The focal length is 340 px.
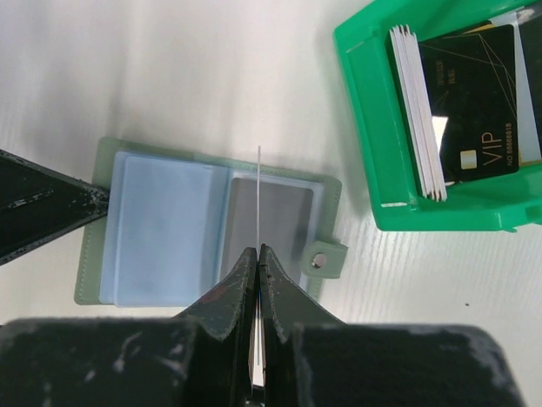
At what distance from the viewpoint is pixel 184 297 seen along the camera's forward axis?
23.4 cm

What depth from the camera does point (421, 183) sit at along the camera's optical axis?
17.7 centimetres

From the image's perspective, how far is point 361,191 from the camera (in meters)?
0.230

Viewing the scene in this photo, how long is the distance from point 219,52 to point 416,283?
0.676 feet

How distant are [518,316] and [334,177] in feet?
0.518

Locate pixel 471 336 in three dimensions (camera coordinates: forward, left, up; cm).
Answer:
(3.4, -2.0, -1.3)

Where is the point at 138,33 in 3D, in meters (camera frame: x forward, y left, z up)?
(0.231, 0.090, 0.116)

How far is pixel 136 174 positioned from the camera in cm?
21.7

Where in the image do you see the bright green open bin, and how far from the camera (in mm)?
(372, 127), 193 mm

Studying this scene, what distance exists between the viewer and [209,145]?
233mm

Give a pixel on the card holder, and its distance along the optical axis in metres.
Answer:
(163, 224), 0.222 metres

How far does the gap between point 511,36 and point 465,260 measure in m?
0.138

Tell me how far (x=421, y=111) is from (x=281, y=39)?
108 mm

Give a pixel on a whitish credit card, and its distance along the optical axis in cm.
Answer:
[259,192], 22.7 cm

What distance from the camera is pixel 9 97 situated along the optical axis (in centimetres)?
23.9

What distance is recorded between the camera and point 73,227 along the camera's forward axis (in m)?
0.193

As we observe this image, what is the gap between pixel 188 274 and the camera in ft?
0.752
